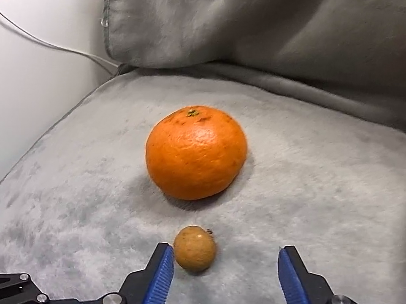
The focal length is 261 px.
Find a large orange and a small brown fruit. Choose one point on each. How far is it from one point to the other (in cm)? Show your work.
Large orange: at (196, 154), depth ≈ 16.0 cm
Small brown fruit: at (194, 249), depth ≈ 14.5 cm
Offset across the image ≈ 5.6 cm
Depth offset = 16.0 − 14.5 = 1.5 cm
Distance = √(offset across the image² + depth offset²) = √(5.6² + 1.5²) = 5.8 cm
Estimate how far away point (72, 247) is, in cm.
18.9
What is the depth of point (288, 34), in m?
0.206
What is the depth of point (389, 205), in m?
0.151
